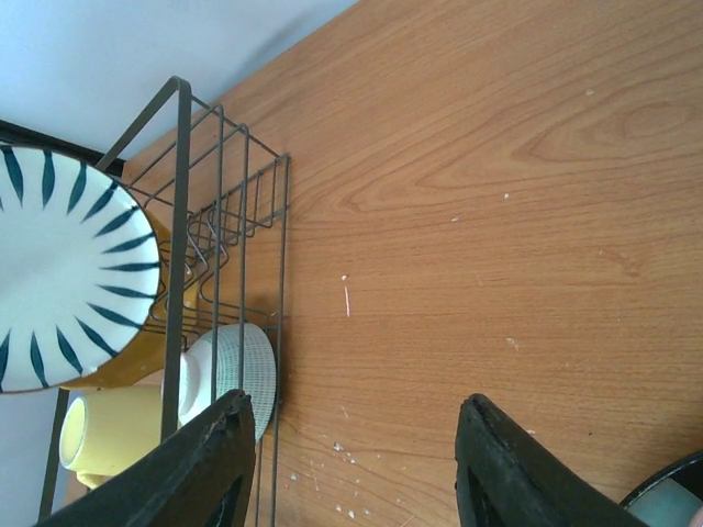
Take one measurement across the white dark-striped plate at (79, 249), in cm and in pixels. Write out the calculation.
Actual size: about 17.5 cm
Opposite edges: (79, 161), (79, 376)
Size in pixels = 376 - 161 = 215 px
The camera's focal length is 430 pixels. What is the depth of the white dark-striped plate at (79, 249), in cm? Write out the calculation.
Distance from the camera = focal length * actual size / size in pixels = 430 * 17.5 / 215 = 35.0 cm
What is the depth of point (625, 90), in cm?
21.9
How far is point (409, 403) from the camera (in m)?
0.274
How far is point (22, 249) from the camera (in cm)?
34.8
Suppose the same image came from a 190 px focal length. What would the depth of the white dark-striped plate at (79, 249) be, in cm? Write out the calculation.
Distance from the camera = focal length * actual size / size in pixels = 190 * 17.5 / 215 = 15.5 cm
